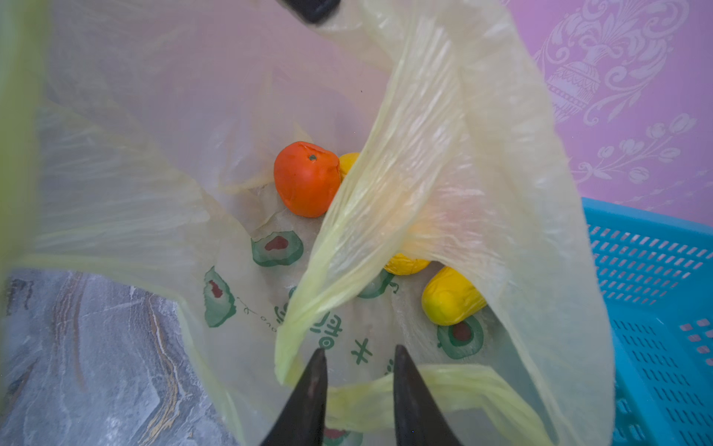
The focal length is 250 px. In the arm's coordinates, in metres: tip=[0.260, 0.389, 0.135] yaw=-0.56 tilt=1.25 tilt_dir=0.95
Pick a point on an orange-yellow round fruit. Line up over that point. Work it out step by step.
Orange-yellow round fruit: pixel (305, 171)
Going straight down, the gripper lands at: (324, 417)
Error right in the image ~ -0.041 m
Error up in the image ~ 0.181 m
Image right, in the arm's axes = (cos(yaw), sin(yaw)) = (cos(-0.56), sin(-0.56)) = (0.847, -0.531)
Image up, in the arm's axes = (-sin(yaw), cos(yaw)) = (0.531, 0.847)
Move = error right * image right + error up * image up = -0.041 * (0.847, -0.531) + 0.181 * (0.531, 0.847) = (0.061, 0.175) m
Target = tip + move = (0.260, 0.389) + (0.061, 0.175) = (0.321, 0.564) m
Distance to move = sqrt(0.061**2 + 0.175**2) = 0.185 m
Lined up to begin with (within 0.02 m)? 0.185 >= 0.02, so no
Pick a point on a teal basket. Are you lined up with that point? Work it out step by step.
Teal basket: pixel (652, 251)
Going straight down, the gripper lands at: (324, 417)
Error right in the image ~ 0.310 m
Error up in the image ~ 0.121 m
Image right, in the arm's axes = (cos(yaw), sin(yaw)) = (cos(-0.56), sin(-0.56)) = (0.847, -0.531)
Image up, in the arm's axes = (-sin(yaw), cos(yaw)) = (0.531, 0.847)
Move = error right * image right + error up * image up = 0.310 * (0.847, -0.531) + 0.121 * (0.531, 0.847) = (0.327, -0.062) m
Target = tip + move = (0.260, 0.389) + (0.327, -0.062) = (0.587, 0.327) m
Distance to move = sqrt(0.327**2 + (-0.062)**2) = 0.333 m
Lined up (within 0.02 m)? 0.333 >= 0.02, so no
